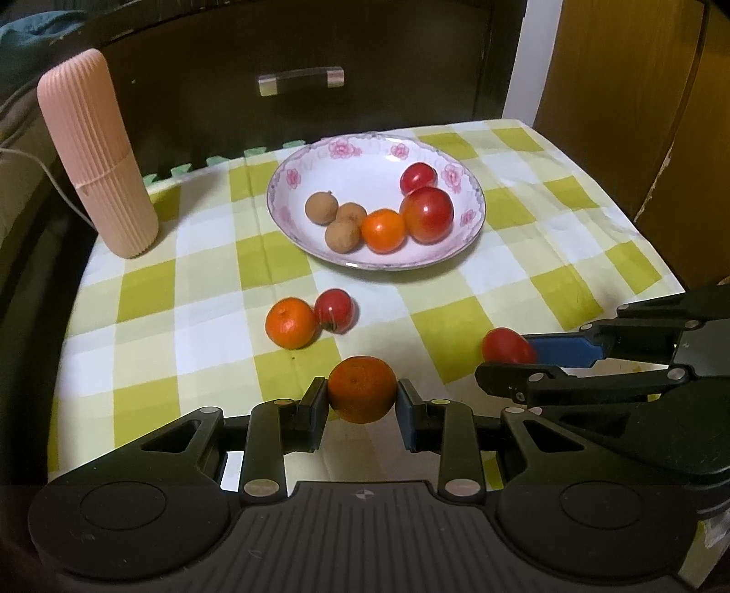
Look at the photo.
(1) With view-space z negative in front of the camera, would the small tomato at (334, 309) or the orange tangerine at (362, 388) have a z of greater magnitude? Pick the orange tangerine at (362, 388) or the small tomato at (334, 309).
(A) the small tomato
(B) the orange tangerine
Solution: (A) the small tomato
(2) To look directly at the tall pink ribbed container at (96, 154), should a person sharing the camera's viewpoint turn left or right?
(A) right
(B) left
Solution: (B) left
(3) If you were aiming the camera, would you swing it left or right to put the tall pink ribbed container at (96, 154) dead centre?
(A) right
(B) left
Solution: (B) left
